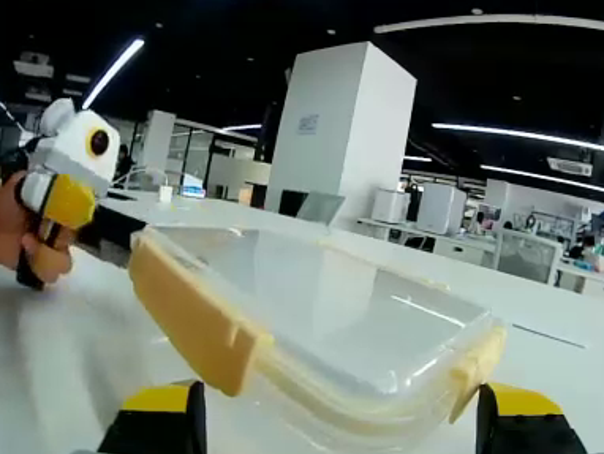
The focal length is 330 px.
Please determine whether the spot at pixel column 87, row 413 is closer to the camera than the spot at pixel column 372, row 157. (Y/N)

Y

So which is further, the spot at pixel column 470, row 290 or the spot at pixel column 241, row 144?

The spot at pixel column 241, row 144

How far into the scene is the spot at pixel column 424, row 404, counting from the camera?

Approx. 8.4 centimeters

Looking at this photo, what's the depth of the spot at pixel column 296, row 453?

Approx. 14.2 centimeters

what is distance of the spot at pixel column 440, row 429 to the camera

Approx. 16.8 centimeters

